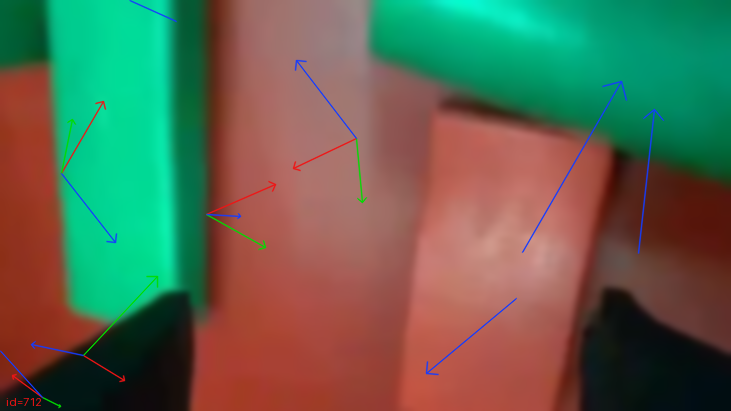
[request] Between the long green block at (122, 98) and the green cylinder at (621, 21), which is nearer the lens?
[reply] Of the green cylinder at (621, 21) and the long green block at (122, 98), the lower depth value goes to the green cylinder.
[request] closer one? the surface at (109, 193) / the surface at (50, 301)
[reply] When the surface at (109, 193) and the surface at (50, 301) are compared by distance to the camera, the closer is the surface at (109, 193).
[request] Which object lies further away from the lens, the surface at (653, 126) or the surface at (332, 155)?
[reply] Of the surface at (653, 126) and the surface at (332, 155), the one sitting further away is the surface at (332, 155).
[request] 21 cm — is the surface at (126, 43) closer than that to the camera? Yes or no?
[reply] Yes.
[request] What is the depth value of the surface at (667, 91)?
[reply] From the viewpoint of this photo, the surface at (667, 91) is 9.8 cm away.
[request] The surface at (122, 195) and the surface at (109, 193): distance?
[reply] The direct distance between the surface at (122, 195) and the surface at (109, 193) works out to 0.3 cm.
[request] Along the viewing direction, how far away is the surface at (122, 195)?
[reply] The distance from the camera to the surface at (122, 195) is 14.8 cm.
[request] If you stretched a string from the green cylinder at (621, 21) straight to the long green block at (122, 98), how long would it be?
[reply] The direct distance between the green cylinder at (621, 21) and the long green block at (122, 98) works out to 9.3 cm.
